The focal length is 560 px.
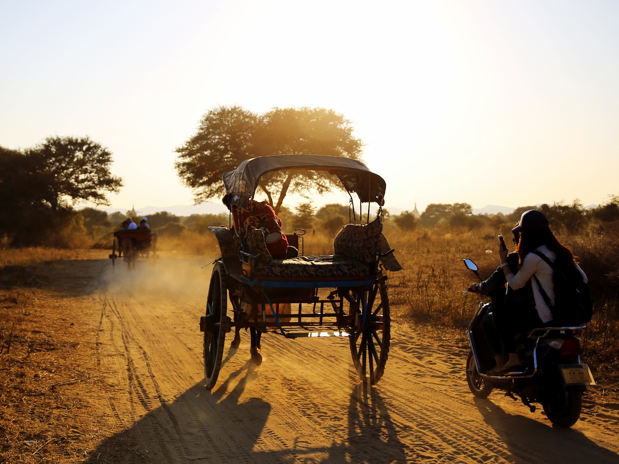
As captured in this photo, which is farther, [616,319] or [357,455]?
[616,319]

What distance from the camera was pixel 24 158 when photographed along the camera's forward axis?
114ft

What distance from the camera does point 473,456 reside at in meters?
4.46

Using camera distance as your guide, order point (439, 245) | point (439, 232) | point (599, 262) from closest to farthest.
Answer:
point (599, 262) < point (439, 245) < point (439, 232)

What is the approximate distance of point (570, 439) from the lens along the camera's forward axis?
4762 mm

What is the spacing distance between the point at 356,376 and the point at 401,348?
179 cm

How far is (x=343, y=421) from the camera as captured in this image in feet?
17.2

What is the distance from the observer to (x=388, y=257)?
20.4ft

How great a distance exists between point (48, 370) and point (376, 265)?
423 cm

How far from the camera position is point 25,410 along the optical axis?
17.4ft

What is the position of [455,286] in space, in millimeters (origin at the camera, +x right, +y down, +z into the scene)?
(3318, 1252, 13027)

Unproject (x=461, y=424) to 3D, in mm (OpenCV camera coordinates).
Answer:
(1371, 1742, 5175)

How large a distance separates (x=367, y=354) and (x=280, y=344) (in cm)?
236

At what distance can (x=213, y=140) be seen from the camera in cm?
2799

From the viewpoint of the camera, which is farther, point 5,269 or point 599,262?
point 5,269

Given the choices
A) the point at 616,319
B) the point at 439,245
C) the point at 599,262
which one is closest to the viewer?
the point at 616,319

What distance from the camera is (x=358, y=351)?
709 cm

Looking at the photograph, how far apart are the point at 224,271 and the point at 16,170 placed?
32.8 metres

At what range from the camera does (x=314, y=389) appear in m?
6.27

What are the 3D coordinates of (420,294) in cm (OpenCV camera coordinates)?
(233, 132, 1206)

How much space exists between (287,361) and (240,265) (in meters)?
1.93

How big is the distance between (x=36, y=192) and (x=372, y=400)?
32953 mm

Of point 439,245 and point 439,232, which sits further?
point 439,232
